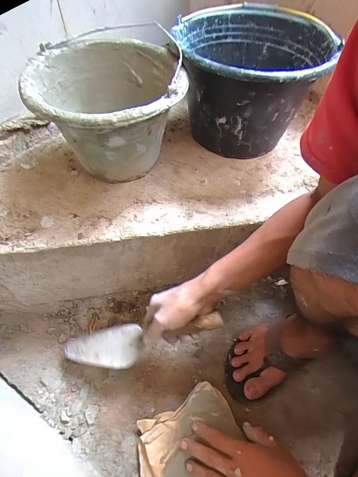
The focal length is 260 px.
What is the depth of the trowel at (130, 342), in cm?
46.8
